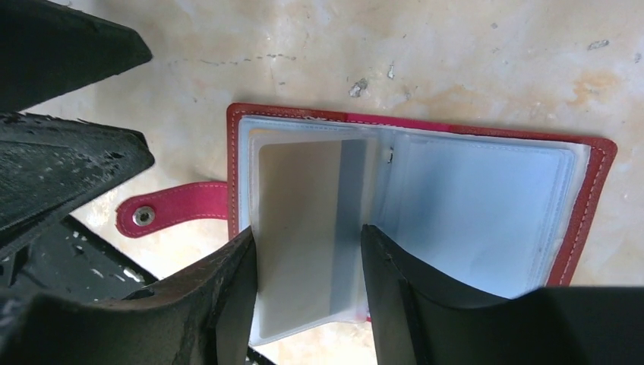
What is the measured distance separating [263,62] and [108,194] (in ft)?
0.43

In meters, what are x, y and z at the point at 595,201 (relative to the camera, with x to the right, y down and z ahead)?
(0.107, 0.006, 0.127)

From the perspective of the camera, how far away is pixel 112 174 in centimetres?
9.4

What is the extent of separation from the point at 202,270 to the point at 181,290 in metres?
0.02

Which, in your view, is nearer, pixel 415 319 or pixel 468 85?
pixel 415 319

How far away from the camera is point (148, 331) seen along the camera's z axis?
48 millimetres

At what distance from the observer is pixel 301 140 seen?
12.6 centimetres

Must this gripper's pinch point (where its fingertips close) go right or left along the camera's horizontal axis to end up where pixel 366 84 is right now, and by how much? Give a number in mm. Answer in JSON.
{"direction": "right", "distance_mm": 23}

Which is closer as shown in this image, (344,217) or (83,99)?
(344,217)

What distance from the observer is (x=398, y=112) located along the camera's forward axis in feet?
0.46

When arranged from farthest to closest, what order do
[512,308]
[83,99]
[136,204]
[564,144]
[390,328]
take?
[83,99] → [136,204] → [564,144] → [390,328] → [512,308]

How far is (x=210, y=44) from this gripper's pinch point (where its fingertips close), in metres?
0.10

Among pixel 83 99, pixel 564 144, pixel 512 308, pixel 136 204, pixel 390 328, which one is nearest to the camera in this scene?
pixel 512 308

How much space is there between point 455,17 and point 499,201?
7.4cm

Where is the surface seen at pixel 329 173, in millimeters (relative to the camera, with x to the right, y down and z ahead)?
(3, -4, 129)

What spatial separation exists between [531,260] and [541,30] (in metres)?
0.09

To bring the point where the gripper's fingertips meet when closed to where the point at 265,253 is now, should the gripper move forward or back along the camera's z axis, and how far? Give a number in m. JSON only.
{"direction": "back", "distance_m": 0.024}

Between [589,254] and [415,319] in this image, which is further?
[589,254]

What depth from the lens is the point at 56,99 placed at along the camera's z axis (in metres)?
0.19

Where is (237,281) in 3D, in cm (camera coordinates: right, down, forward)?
(-2.5, 2.9, 9.7)

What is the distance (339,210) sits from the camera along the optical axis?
0.14 m

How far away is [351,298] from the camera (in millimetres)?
153

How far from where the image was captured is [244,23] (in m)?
0.15

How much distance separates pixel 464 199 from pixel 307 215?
0.213ft

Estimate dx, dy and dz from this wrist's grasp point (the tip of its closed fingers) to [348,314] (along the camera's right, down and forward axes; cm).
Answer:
(1.6, 4.1, 0.6)

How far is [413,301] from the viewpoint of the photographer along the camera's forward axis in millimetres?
71

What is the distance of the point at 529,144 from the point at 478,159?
20mm
